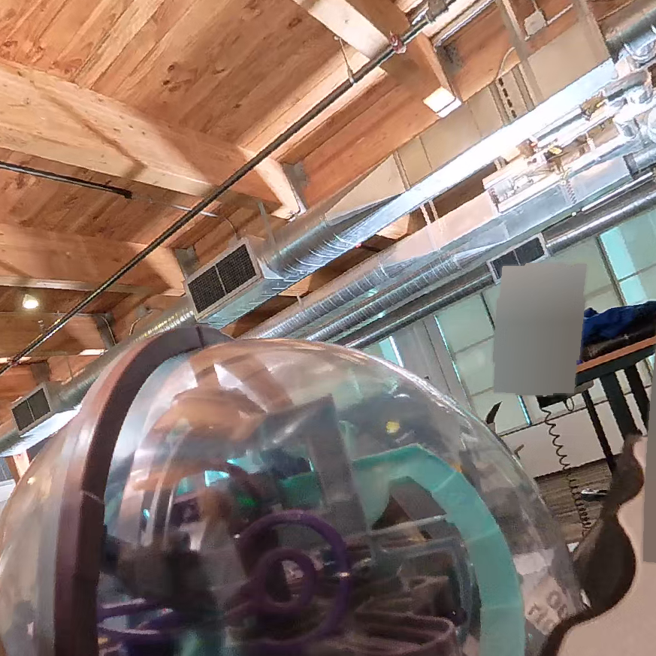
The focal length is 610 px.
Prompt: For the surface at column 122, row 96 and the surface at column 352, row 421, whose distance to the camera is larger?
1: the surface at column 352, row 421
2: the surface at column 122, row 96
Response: 2

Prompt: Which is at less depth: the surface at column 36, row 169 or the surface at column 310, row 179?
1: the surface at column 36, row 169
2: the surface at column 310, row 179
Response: 1

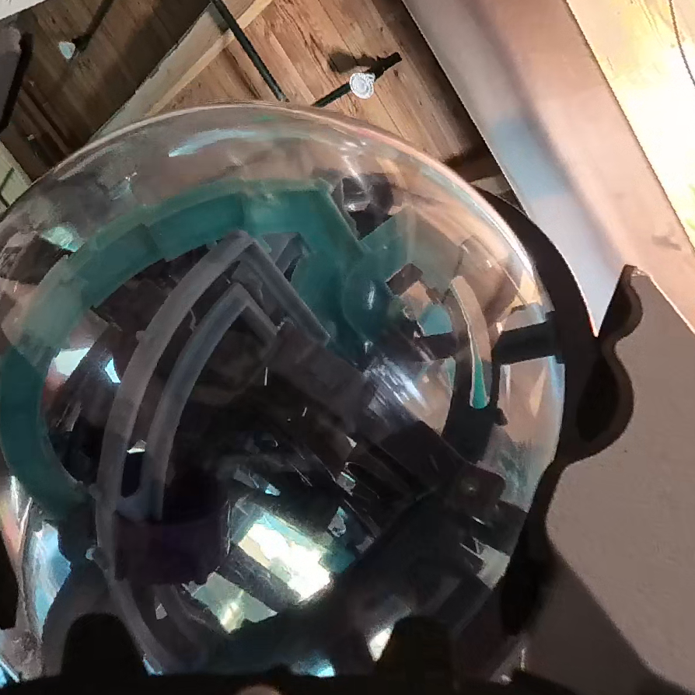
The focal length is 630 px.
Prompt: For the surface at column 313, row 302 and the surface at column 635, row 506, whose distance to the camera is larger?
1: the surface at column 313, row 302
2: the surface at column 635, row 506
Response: 1

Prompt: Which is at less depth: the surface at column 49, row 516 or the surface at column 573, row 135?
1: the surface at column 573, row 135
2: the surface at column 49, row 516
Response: 2

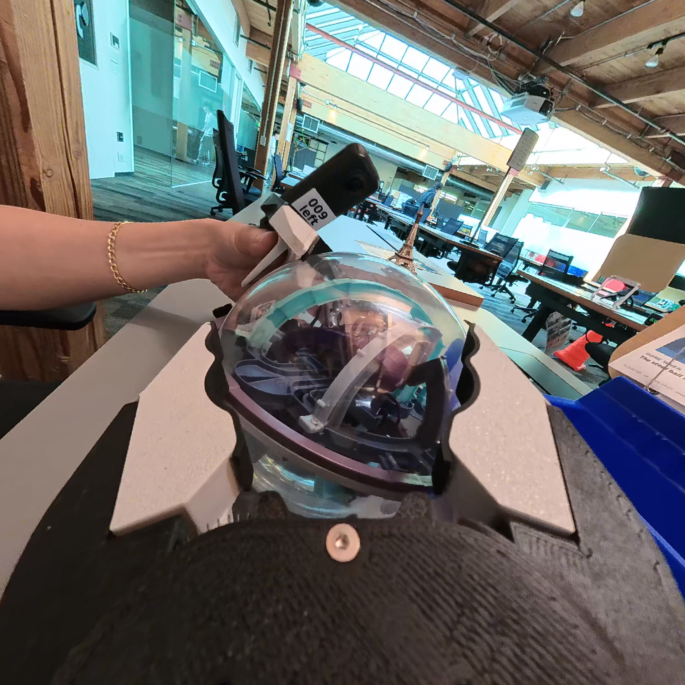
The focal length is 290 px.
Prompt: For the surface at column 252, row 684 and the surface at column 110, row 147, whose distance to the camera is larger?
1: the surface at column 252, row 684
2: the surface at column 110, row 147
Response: 2

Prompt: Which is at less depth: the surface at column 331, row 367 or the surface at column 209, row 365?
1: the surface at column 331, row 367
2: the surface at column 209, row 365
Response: 2

